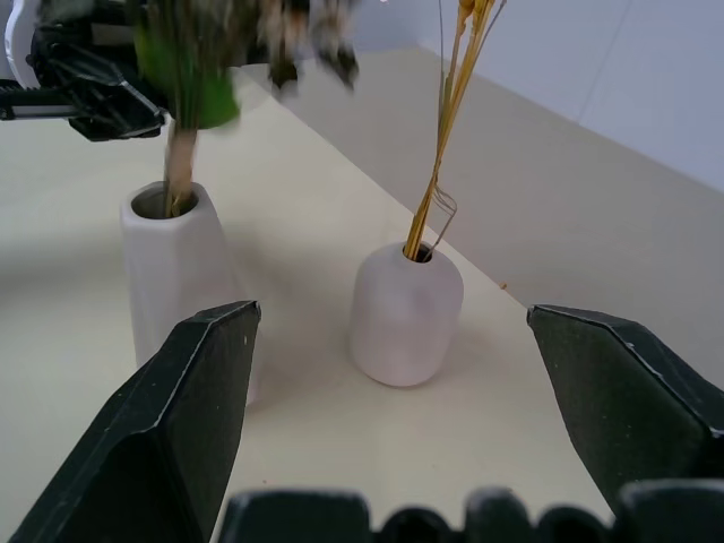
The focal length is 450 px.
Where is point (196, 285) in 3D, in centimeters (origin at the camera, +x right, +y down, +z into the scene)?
(-7.8, 0.8, 21.5)

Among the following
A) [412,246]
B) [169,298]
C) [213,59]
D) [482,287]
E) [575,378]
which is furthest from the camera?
[482,287]

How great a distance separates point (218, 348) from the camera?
77mm

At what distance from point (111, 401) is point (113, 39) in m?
0.169

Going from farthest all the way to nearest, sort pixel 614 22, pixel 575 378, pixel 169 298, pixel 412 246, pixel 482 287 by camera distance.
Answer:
pixel 614 22 → pixel 482 287 → pixel 412 246 → pixel 169 298 → pixel 575 378

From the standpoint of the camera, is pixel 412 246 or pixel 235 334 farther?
pixel 412 246

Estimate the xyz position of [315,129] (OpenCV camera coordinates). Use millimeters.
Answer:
(-58, -192, 607)

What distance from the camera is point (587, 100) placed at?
664 millimetres

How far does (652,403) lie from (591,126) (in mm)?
725

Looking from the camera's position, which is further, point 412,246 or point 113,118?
point 412,246

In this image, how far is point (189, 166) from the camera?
19.8cm

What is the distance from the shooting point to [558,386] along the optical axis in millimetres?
91

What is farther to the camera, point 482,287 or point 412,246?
point 482,287

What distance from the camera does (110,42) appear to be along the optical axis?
6.86 inches

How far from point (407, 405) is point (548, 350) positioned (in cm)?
22.9

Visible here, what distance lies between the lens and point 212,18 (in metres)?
0.150

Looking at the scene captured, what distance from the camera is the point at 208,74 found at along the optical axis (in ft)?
0.535

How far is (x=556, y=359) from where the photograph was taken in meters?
0.092

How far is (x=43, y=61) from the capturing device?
0.602ft

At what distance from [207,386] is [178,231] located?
0.476 ft

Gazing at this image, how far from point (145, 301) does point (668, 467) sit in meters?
0.216

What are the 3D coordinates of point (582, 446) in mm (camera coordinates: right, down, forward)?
(42, 33, 82)

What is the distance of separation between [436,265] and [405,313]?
0.035 metres
